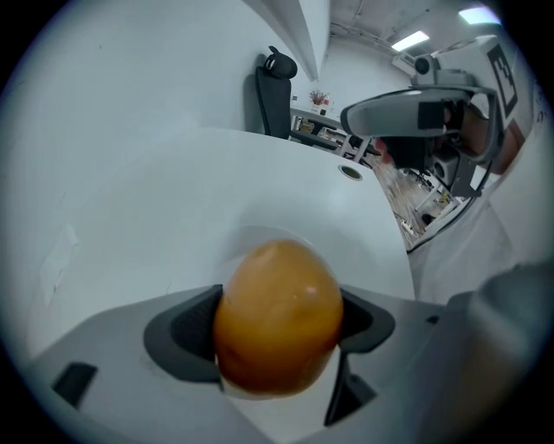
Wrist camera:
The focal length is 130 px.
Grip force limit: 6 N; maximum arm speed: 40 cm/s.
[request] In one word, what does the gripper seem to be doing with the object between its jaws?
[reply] Grasping
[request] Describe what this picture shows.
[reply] A wide-angle view from a gripper shows its dark-padded jaws around a rounded orange object above a white table, with a bright room behind.
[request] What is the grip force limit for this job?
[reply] 6 N
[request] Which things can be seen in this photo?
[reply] An orange-coloured round object in gripper jaws, a white table, a dark chair, a second robotic device and ceiling lights are in view.
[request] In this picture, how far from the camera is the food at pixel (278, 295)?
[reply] 6.2 cm.
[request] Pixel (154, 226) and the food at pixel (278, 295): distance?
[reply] 16.8 cm.
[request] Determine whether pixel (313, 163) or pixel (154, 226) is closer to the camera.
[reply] Pixel (154, 226).
